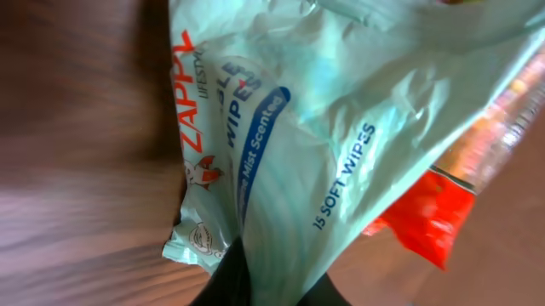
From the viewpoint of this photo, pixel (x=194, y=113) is 9.4 centimeters away.
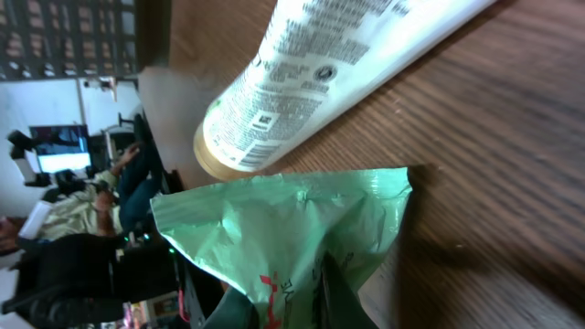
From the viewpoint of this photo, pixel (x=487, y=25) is 8.6 centimeters away.
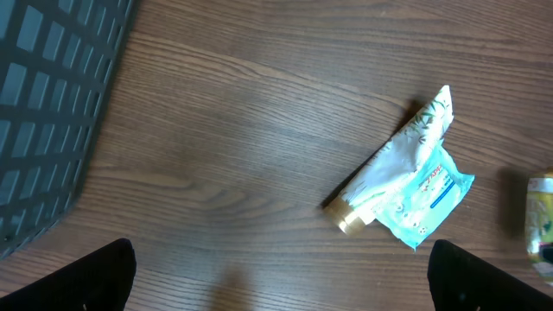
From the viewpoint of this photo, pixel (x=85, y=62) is 25.6 centimeters away.
